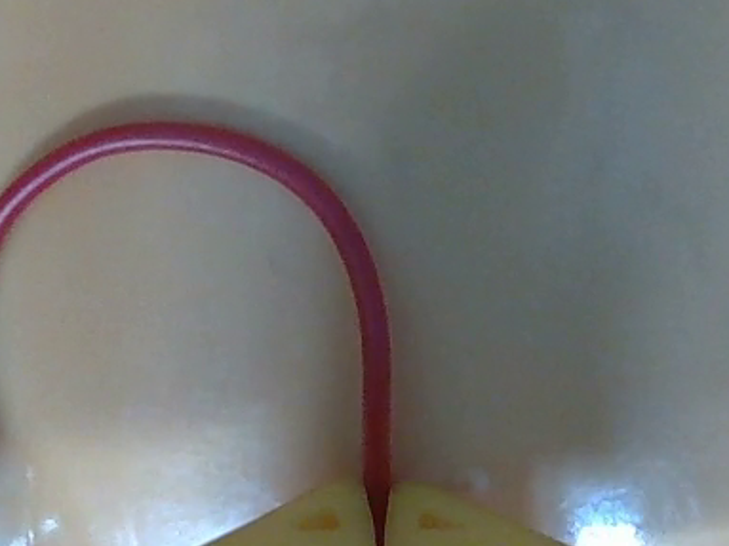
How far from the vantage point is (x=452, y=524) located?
79 mm

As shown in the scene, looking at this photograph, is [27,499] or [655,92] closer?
[655,92]

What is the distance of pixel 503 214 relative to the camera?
8.5 centimetres

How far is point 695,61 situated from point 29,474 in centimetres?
9.6

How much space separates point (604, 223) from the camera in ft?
0.277

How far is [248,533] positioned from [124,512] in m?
0.031

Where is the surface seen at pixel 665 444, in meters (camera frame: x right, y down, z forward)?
(0.037, 0.021, 0.091)

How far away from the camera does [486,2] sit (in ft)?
0.259

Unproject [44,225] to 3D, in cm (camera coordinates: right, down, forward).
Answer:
(-3.9, -0.6, 9.0)

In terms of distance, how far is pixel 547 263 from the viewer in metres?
0.086

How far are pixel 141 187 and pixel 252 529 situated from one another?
0.041m

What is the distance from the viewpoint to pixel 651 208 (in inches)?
3.28

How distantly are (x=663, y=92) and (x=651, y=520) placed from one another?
0.053 m

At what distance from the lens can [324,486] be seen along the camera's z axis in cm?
8.7

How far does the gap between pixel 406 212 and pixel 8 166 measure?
48 millimetres

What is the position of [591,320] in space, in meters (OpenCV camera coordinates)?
(0.027, 0.006, 0.087)

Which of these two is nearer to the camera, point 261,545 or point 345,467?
point 261,545

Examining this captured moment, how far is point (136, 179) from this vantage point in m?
0.087

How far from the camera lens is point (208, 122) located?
0.085 m
